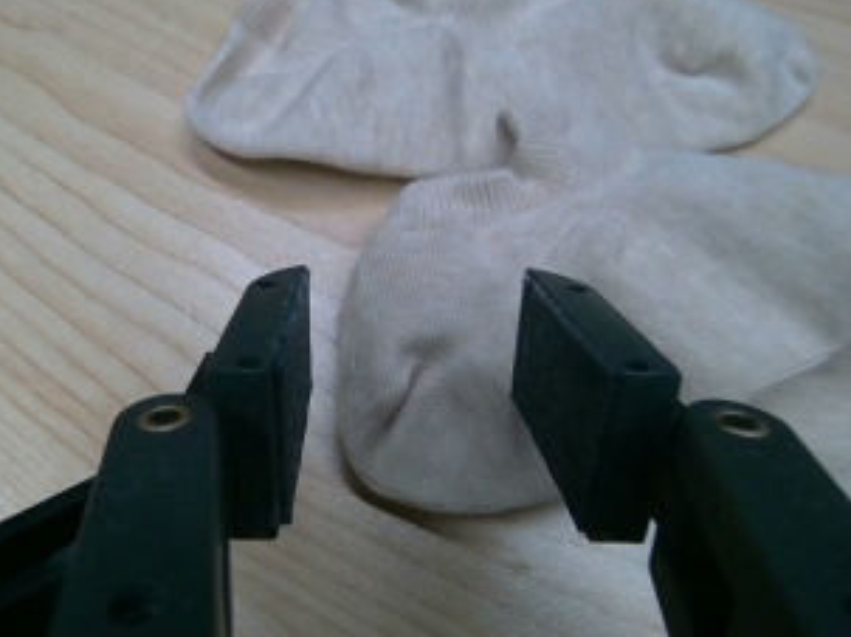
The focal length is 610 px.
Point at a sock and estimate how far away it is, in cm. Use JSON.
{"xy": [364, 80], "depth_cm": 15.2}
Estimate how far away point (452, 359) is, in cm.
11.7
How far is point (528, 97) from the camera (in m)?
0.162
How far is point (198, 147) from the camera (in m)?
0.160
